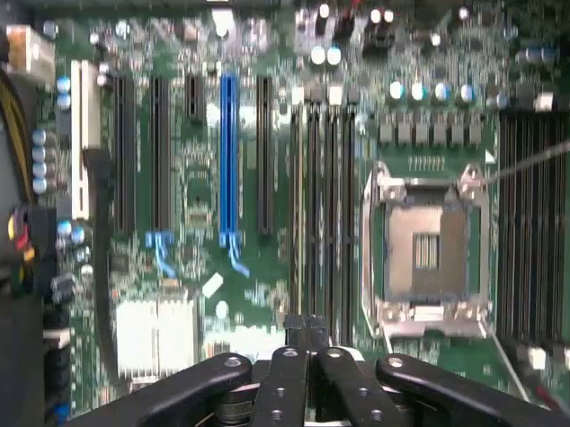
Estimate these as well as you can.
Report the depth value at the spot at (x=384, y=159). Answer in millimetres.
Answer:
Along the camera's viewing axis, the spot at (x=384, y=159) is 209 mm out.
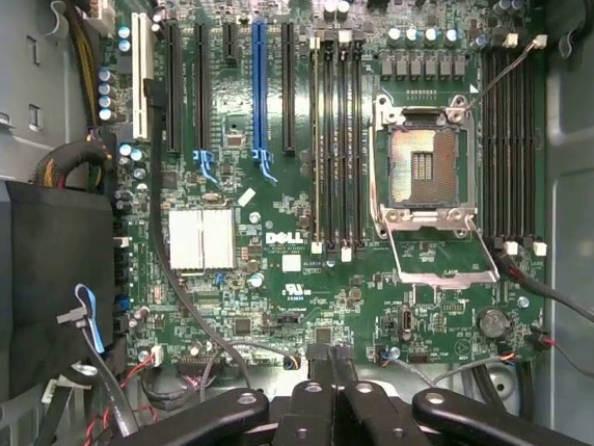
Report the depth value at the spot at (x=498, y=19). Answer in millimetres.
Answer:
Along the camera's viewing axis, the spot at (x=498, y=19) is 292 mm out.
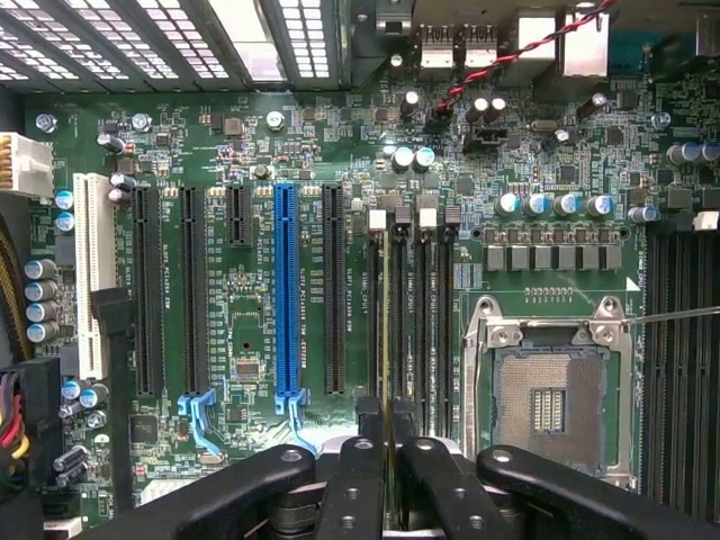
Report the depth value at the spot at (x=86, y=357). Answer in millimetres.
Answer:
Along the camera's viewing axis, the spot at (x=86, y=357) is 182 mm out.
